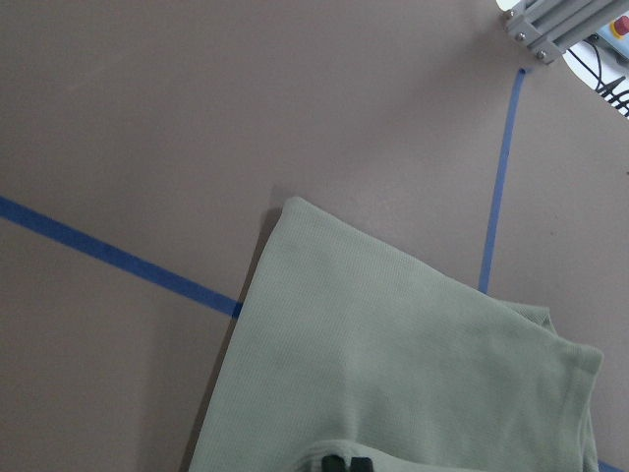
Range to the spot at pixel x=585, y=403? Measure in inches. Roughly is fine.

I'd estimate 15 in.

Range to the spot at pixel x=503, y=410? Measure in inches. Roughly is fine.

I'd estimate 14 in.

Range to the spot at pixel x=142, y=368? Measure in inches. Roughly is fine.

I'd estimate 10 in.

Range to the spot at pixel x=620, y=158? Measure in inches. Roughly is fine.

I'd estimate 21 in.

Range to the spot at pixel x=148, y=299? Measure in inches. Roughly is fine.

I'd estimate 10 in.

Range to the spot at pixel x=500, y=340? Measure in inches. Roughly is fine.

I'd estimate 15 in.

